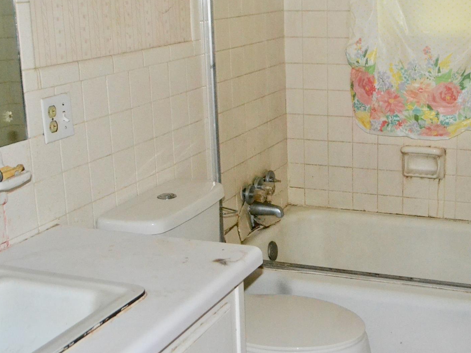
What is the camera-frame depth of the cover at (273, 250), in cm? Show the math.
Edges: (272, 240), (272, 261)
True size across the line of sight ≈ 8.2 cm
Size in pixels = 261 - 240 = 21 px
Focal length ≈ 740 px
Depth = focal length * true size / size in pixels = 740 * 8.2 / 21 = 289.0 cm
